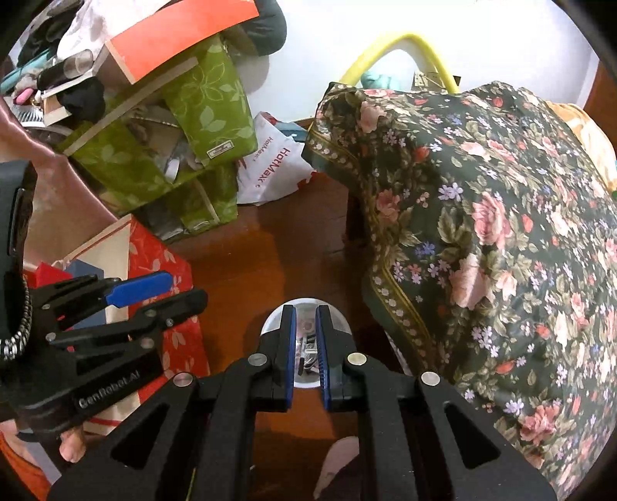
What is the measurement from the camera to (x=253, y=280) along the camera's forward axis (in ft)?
2.338

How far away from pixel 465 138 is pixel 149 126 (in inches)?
21.58

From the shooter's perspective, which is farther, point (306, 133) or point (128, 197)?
point (306, 133)

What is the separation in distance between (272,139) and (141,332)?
0.696 m

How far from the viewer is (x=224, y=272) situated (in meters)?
0.734

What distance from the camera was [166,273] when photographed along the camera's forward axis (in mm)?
159

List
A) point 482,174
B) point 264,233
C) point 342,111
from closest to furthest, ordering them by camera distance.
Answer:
1. point 482,174
2. point 342,111
3. point 264,233

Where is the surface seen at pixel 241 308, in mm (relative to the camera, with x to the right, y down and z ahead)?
(-177, 159, 679)

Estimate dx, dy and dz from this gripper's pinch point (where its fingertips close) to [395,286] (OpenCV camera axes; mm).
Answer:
(117, 3, 150)

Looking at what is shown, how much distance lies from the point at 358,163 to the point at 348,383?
1.238 ft

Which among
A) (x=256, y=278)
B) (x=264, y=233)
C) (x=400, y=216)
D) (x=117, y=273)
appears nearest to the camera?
(x=400, y=216)

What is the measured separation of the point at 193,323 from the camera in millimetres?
628

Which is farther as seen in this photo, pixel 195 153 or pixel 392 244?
pixel 195 153

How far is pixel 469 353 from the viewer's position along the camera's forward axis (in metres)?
0.187

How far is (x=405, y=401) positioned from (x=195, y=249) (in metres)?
0.835

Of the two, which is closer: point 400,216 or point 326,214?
point 400,216

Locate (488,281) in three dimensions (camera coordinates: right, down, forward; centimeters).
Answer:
(18.5, 2.6, 18.1)

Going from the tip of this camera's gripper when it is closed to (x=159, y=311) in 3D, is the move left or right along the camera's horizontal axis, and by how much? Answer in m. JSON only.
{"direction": "left", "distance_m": 0.078}

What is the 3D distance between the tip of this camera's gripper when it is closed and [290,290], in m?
0.563

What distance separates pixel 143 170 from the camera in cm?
42.3

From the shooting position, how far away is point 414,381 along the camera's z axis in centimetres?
6.5

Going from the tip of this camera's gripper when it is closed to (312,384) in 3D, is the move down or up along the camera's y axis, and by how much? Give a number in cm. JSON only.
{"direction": "down", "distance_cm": 20.9}

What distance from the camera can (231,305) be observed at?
27.05 inches

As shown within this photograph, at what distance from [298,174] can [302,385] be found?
0.639m

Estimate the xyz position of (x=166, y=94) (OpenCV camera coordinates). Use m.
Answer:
(-0.238, -0.286, 0.300)

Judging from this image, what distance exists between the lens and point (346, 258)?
0.709 meters

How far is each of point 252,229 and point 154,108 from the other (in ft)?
1.690
